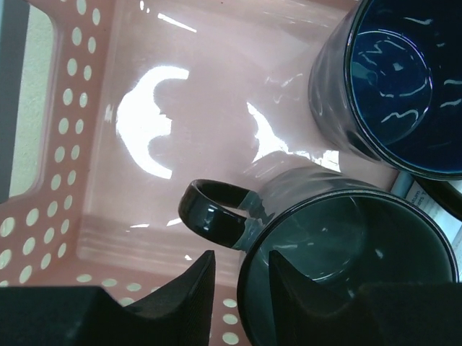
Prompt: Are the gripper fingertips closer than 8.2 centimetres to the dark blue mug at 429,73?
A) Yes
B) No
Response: B)

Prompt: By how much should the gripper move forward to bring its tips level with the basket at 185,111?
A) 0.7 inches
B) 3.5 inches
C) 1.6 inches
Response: B)

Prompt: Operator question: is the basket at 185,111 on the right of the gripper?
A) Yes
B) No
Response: B)

